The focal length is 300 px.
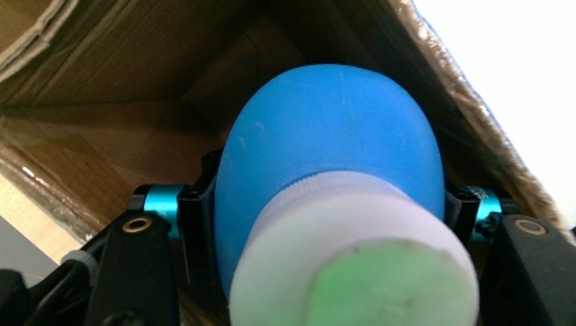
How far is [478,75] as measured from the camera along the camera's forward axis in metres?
0.227

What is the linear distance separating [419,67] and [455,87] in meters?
0.012

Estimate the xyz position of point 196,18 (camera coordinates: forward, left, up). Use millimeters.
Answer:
(129, 40, 63)

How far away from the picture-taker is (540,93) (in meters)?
0.229

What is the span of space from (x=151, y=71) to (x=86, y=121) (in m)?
0.044

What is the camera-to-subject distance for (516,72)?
22.6 centimetres

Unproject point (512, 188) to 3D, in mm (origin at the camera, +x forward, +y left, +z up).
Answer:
(69, -54, -6)

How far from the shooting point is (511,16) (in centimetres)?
21.9

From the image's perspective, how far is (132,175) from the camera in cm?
10.3

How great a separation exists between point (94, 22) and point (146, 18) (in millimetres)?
21

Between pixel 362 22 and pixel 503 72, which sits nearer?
pixel 362 22

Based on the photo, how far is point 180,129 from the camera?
0.177m

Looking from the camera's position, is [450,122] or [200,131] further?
[200,131]

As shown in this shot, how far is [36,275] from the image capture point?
26.9cm

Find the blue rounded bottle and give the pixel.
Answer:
(326, 156)

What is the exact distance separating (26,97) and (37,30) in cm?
2.5

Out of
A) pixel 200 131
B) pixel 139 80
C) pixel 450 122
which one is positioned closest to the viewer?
pixel 450 122

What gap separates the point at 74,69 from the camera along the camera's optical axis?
0.087 metres
